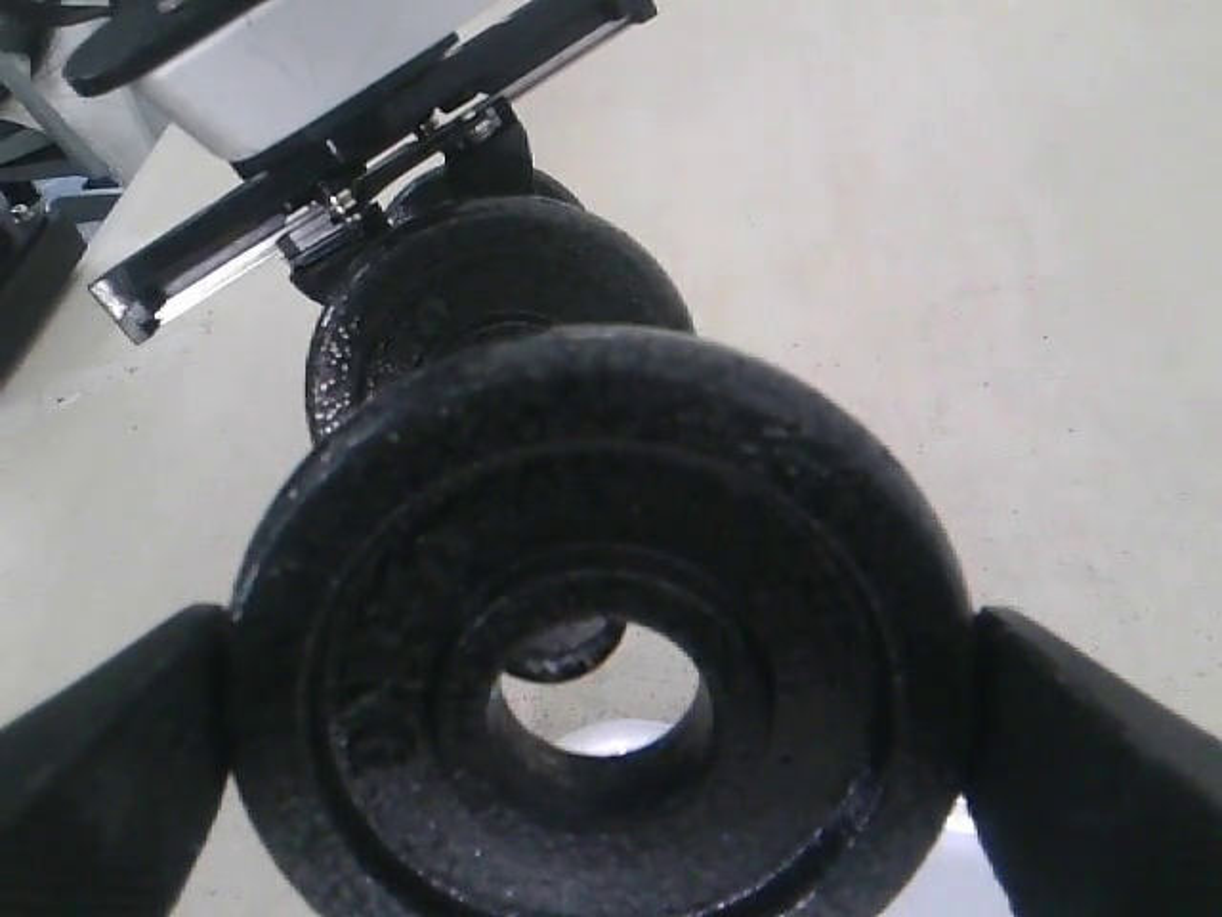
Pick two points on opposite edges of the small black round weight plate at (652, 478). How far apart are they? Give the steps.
Real span ≈ 7.4 cm
Opposite edges: (237, 622), (969, 622)
Apparent span = 969 - 237 = 732 px
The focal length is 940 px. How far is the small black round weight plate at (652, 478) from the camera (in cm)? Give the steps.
Depth = focal length · real span / apparent span = 940 · 7.4 / 732 = 9.5 cm
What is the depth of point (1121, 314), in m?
0.399
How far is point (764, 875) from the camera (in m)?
0.099
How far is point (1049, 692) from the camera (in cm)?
9.7
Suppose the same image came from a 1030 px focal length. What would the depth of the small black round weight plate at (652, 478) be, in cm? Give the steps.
Depth = focal length · real span / apparent span = 1030 · 7.4 / 732 = 10.4 cm
